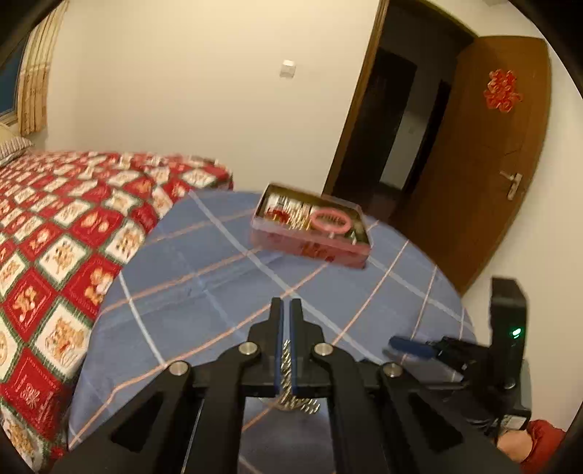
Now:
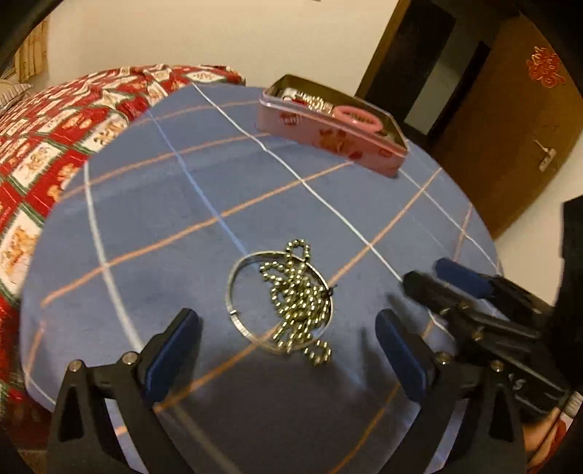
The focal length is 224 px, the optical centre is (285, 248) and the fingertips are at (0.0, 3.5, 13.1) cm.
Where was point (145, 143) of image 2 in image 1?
[166, 264]
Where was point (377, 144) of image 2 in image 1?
[345, 249]
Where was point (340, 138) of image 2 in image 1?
[316, 249]
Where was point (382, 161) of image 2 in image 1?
[351, 259]
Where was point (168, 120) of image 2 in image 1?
[180, 239]
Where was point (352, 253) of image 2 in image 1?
[330, 341]
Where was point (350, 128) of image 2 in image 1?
[323, 238]
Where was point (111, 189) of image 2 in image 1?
[150, 304]
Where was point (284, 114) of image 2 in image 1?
[271, 235]
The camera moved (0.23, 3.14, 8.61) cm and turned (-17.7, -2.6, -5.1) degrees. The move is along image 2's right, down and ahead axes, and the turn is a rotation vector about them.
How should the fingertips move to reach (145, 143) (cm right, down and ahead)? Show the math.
Same point in image 1: (166, 264)
Lens distortion: too large to triangulate
Depth ≈ 17.8 cm
Right of the camera ≈ -14.3 cm
Down from the camera ≈ -10.8 cm
Offset = (right, down, depth) − fingertips = (-14.3, -10.8, 17.8) − (0.0, 3.5, 13.1) = (-14.3, -14.3, 4.7) cm
Between the fingers? no
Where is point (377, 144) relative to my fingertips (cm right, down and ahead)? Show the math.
Same point in image 1: (345, 249)
Lens distortion: too large to triangulate
Depth ≈ 23.2 cm
Right of the camera ≈ 11.1 cm
Down from the camera ≈ -12.5 cm
Offset = (right, down, depth) − fingertips = (11.1, -12.5, 23.2) − (0.0, 3.5, 13.1) = (11.1, -16.0, 10.1) cm
Between the fingers? no
